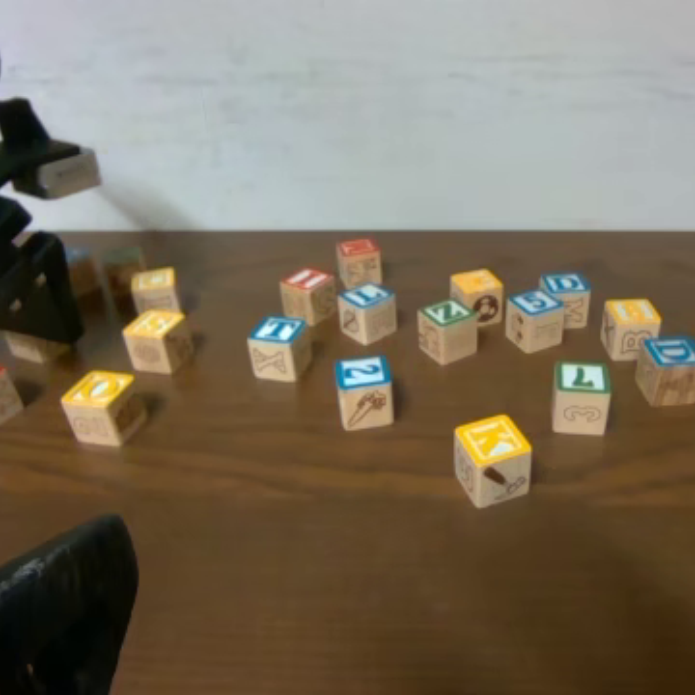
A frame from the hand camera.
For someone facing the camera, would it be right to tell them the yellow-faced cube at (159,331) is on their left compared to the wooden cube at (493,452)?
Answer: No
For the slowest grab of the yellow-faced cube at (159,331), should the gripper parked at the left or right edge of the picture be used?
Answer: Right
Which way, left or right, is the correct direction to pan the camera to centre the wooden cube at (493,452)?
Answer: Right
